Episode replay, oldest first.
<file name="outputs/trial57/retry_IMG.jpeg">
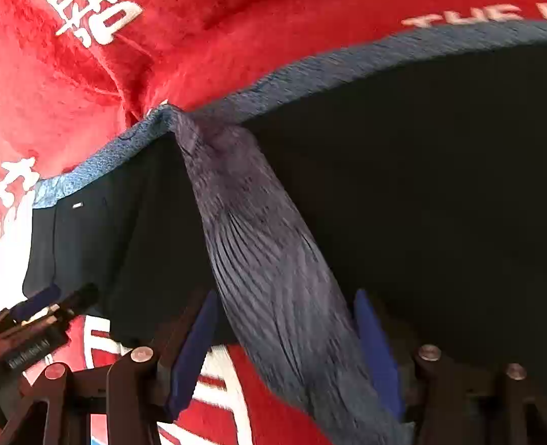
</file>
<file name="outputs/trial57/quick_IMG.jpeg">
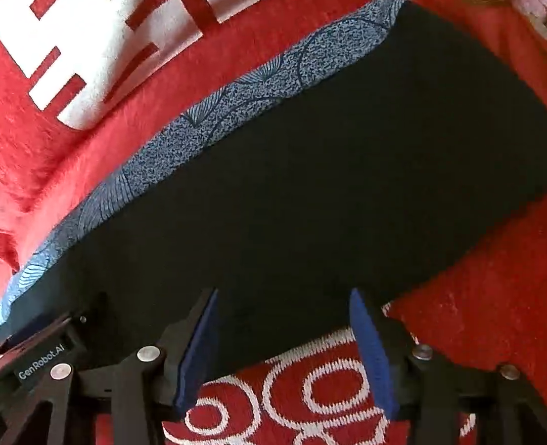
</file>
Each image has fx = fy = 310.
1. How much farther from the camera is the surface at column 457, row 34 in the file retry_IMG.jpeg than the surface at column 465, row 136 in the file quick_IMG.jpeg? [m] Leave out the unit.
0.030
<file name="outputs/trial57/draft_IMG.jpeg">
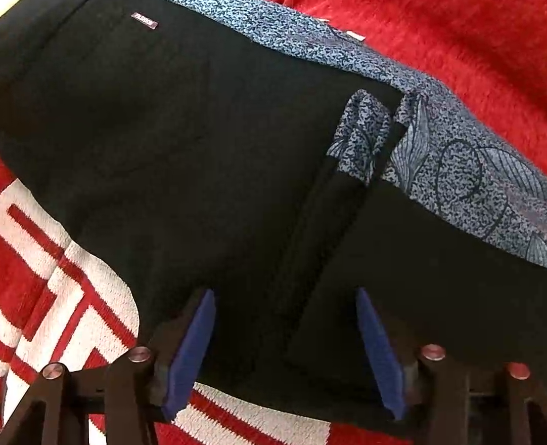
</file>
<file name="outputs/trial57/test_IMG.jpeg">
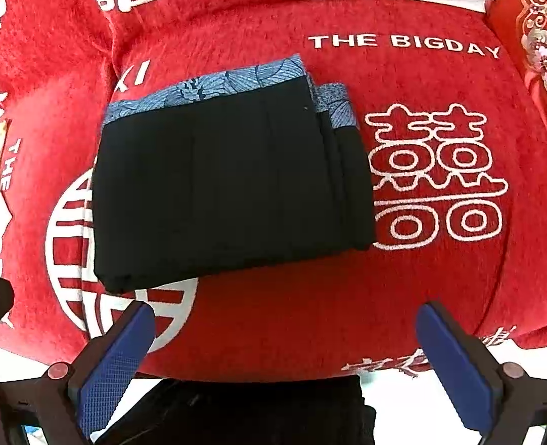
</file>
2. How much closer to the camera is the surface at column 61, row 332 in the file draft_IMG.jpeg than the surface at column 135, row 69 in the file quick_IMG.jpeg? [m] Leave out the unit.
0.101
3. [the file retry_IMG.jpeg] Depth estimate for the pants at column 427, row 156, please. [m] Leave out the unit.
0.148
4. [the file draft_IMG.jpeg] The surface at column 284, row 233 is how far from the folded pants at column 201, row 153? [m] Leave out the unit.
0.061
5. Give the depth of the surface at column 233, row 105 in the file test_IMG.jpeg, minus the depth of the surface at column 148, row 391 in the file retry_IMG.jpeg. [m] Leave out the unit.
0.234
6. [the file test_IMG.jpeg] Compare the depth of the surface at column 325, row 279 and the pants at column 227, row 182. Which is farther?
surface at column 325, row 279
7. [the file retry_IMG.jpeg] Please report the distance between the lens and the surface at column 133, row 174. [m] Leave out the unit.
0.265
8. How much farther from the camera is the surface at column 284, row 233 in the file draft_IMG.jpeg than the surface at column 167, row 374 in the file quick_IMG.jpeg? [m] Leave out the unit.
0.076
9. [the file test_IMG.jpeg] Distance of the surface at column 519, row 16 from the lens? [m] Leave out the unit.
0.295
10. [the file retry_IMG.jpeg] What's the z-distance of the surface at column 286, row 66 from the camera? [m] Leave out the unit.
0.196
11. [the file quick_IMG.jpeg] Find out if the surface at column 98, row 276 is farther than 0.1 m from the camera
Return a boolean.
True
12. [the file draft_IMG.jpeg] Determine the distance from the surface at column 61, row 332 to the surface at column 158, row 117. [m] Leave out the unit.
0.138
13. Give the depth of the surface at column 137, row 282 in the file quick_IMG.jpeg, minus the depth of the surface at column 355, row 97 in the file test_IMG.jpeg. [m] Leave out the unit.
-0.187
